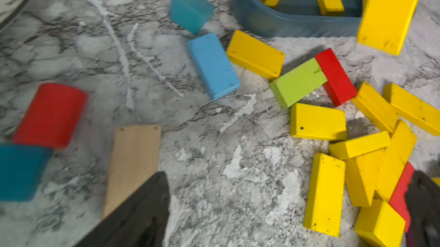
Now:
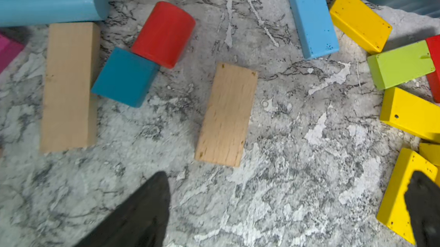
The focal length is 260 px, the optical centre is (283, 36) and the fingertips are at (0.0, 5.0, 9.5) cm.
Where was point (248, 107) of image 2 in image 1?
[156, 163]
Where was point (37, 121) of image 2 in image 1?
out of view
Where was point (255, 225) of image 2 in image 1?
out of view
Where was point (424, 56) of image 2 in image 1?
[316, 70]
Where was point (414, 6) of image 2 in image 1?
[298, 32]
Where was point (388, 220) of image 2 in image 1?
[312, 223]
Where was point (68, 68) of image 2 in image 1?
out of view
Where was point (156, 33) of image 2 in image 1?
[42, 117]
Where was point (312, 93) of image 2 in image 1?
[223, 130]
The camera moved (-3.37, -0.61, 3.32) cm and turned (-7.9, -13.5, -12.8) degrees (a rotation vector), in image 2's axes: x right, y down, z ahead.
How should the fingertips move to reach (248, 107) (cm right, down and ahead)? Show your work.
Same point in image 1: (156, 163)
Lens distortion: small
With the camera's turn undone = (156, 163) rotated by (7.9, 13.5, 12.8) degrees = (211, 92)
Parallax in x = 211 - 248 = -37 px
Pixels from centre = 211 - 283 = -72 px
Depth = (focal length × move right - pixels from centre × move ahead) / parallax = (260 × (-3.37) - (-72) × 3.32) / (-37) = (-876.2 - (-239.04)) / (-37) = -637.16 / (-37) = 17.2 cm
Right of the camera ≈ -2.4 cm
Down from the camera ≈ 4.4 cm
From the fingertips = (right, down, depth) - fingertips = (-2.4, 4.4, 17.2) - (0.0, 5.0, 9.5) = (-2.4, -0.6, 7.7) cm
Between the fingers? no
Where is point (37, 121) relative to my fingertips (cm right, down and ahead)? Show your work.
Same point in image 1: out of view, so can't triangulate
Estimated depth ≈ 16.3 cm
Right of the camera ≈ -15.6 cm
Down from the camera ≈ 5.0 cm
From the fingertips = (right, down, depth) - fingertips = (-15.6, 5.0, 16.3) - (0.0, 5.0, 9.5) = (-15.6, 0.0, 6.8) cm
Between the fingers? no
